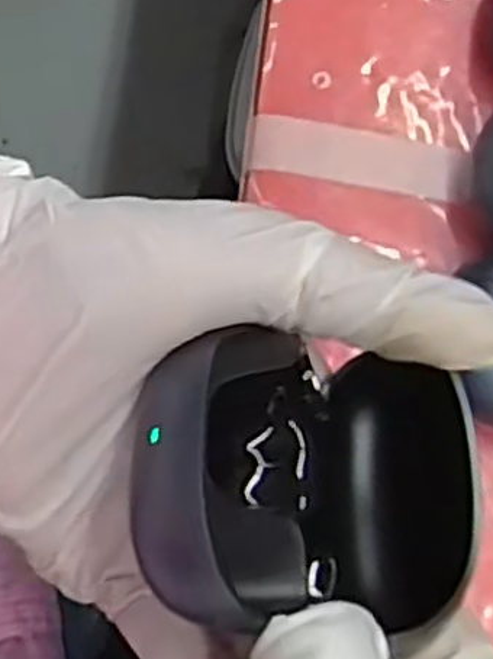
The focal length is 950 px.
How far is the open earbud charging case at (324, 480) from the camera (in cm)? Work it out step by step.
Endpoints: (129, 495), (479, 493)
Real size ≈ 6.7 cm
Size in pixels = √((479 − 129)² + (495 − 493)²) = 350 px
Depth = focal length × real size ÷ size in pixels = 950 × 6.7 ÷ 350 = 18.2 cm
